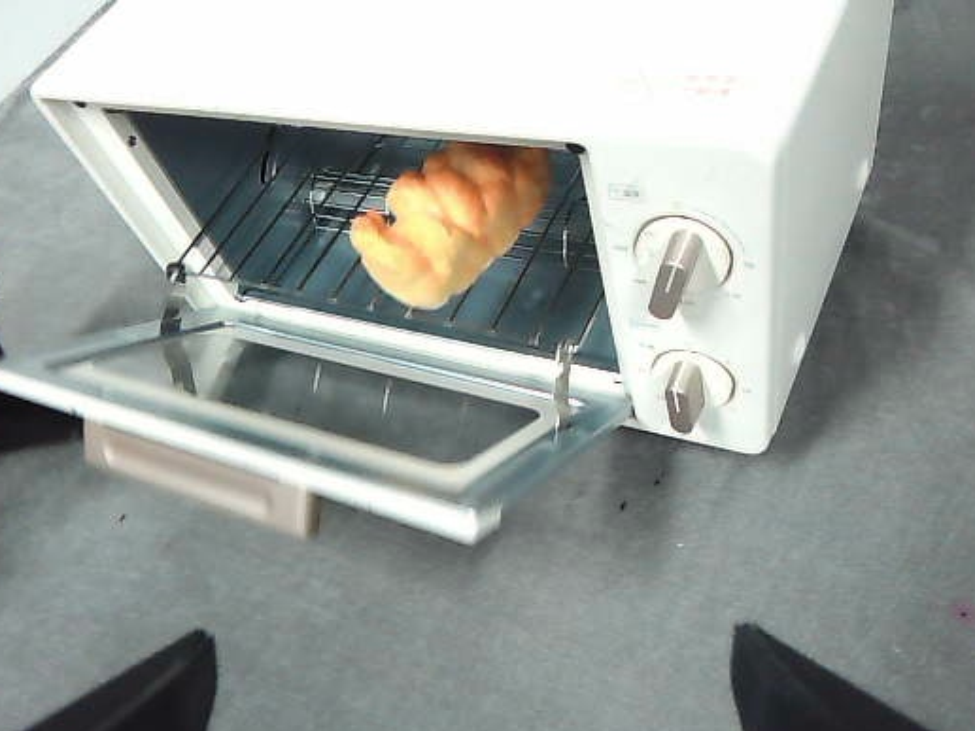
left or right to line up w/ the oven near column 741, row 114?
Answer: right
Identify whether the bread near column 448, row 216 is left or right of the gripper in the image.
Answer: left
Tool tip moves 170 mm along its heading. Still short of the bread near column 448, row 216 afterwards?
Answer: yes
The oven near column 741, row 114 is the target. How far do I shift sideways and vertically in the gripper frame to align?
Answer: 87 mm to the right; 74 mm up
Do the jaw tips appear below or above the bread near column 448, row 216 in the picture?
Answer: below
